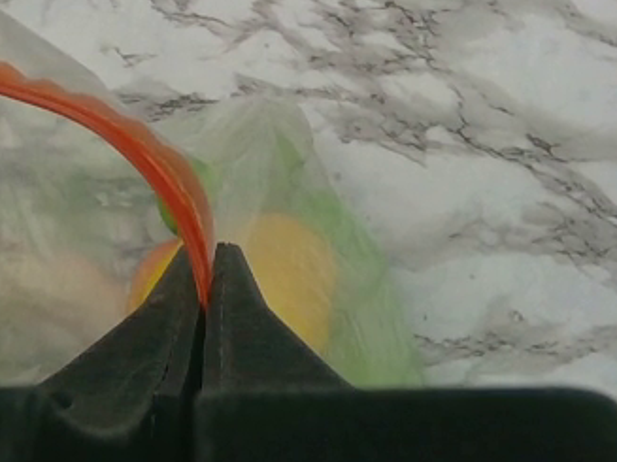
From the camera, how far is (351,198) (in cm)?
40.1

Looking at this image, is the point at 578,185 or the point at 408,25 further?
the point at 408,25

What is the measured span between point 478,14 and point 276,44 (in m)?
0.116

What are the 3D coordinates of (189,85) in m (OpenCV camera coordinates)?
(-0.069, -0.084, 0.421)

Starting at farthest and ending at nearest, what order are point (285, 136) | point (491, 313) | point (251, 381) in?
point (285, 136)
point (491, 313)
point (251, 381)

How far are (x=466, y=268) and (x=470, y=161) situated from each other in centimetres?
5.8

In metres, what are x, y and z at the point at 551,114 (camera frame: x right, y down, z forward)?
(0.130, -0.064, 0.407)

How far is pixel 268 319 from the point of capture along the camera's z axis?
10.3cm

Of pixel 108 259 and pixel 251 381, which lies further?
pixel 108 259

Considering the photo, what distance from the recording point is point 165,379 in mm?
82

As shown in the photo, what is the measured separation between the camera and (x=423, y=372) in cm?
37.9

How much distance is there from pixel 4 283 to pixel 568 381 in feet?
0.969

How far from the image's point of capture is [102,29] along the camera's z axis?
0.432m

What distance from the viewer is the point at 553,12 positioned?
0.420 metres

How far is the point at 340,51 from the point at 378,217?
0.100 metres

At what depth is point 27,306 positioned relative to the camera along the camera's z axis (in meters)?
0.396

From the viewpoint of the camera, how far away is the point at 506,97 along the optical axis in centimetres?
41.0

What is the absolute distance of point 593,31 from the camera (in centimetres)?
41.6

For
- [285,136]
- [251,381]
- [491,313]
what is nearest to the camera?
[251,381]

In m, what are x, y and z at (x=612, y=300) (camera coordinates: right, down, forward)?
(0.149, 0.034, 0.383)

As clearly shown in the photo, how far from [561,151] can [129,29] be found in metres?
0.255

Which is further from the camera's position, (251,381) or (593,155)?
(593,155)

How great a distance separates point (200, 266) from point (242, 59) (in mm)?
314
